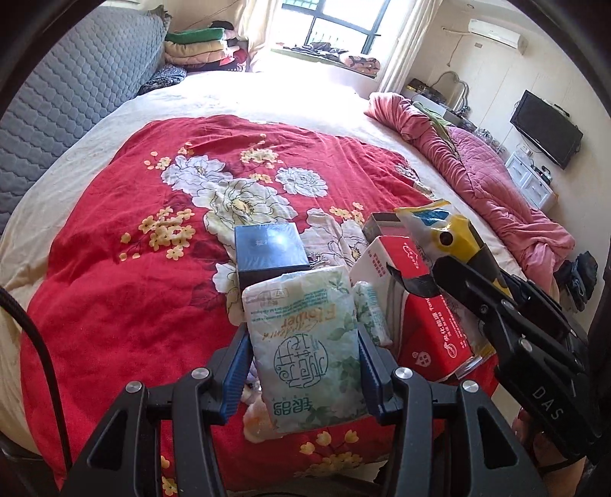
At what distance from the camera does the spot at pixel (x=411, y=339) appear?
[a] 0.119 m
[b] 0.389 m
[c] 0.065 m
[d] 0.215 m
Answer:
d
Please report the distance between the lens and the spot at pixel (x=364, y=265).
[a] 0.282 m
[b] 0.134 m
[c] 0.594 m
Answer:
a
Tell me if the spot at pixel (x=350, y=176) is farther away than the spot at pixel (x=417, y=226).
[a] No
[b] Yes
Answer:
b
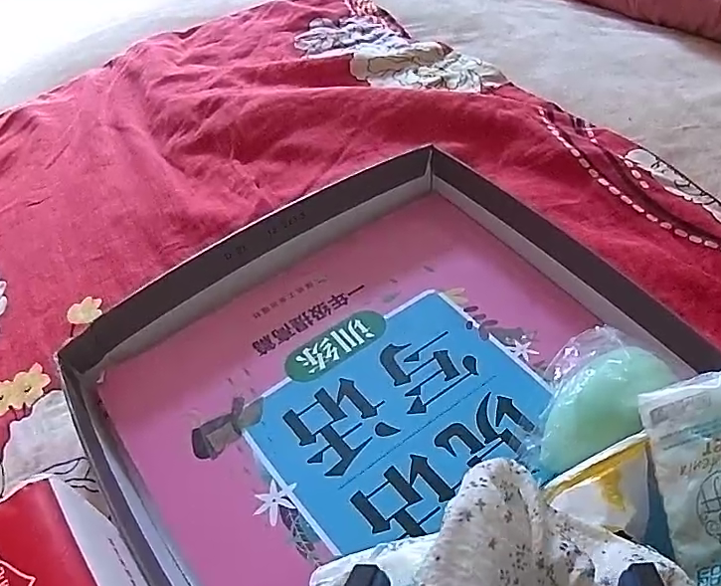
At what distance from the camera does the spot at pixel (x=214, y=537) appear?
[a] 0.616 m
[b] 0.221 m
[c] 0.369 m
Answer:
b
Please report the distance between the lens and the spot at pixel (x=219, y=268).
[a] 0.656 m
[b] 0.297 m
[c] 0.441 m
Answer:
b
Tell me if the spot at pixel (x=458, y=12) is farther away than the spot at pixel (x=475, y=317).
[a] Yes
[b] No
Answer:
a
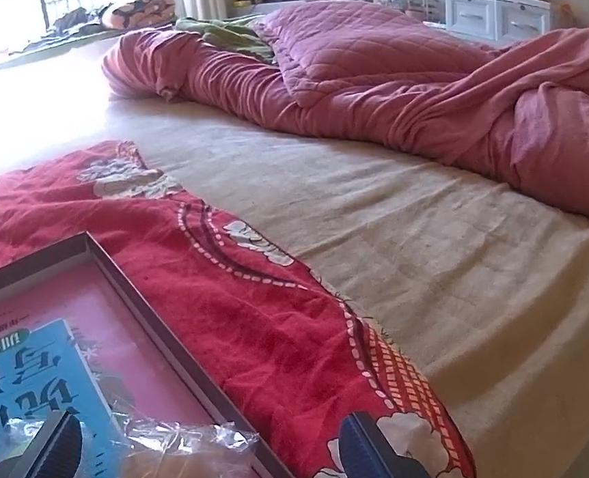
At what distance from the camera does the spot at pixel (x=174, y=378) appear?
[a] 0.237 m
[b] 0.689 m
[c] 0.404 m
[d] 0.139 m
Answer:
a
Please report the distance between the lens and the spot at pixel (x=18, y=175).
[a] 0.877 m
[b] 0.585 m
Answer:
b
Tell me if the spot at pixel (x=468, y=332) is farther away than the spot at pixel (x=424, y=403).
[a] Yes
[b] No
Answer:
a
